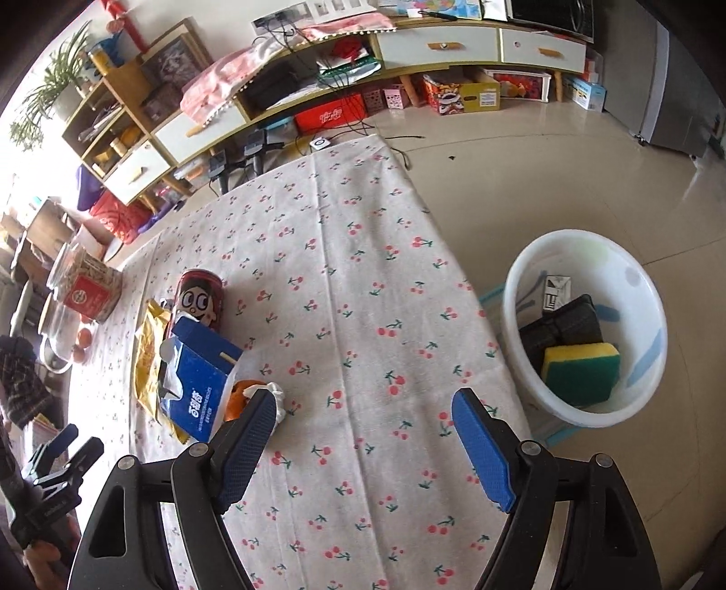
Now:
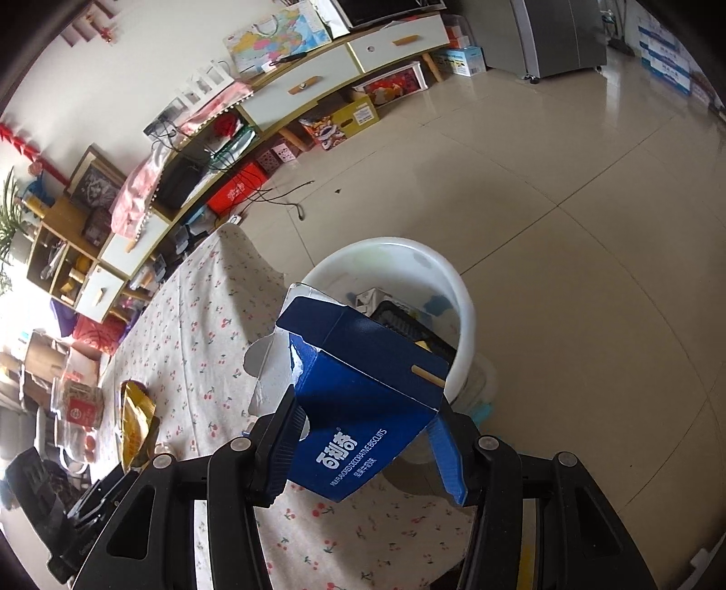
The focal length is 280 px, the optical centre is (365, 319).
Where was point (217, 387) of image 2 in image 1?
[408, 323]
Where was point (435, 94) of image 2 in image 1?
[551, 111]
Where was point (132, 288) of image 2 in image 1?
[175, 177]
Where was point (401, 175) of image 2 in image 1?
[519, 171]
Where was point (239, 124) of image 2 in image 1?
[364, 52]
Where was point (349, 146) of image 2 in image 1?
[464, 120]
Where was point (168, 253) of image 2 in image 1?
[232, 152]
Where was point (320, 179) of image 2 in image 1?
[430, 138]
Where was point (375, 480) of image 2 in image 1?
hidden
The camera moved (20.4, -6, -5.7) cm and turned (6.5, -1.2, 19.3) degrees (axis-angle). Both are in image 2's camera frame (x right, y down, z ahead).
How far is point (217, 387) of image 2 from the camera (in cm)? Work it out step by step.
Same point in image 1: (408, 323)
Lens distortion: too large to triangulate
Depth by eye ≈ 27.1 cm
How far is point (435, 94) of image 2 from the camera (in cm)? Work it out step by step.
Same point in image 1: (551, 111)
Lens distortion: too large to triangulate
Depth by eye ≈ 91.4 cm
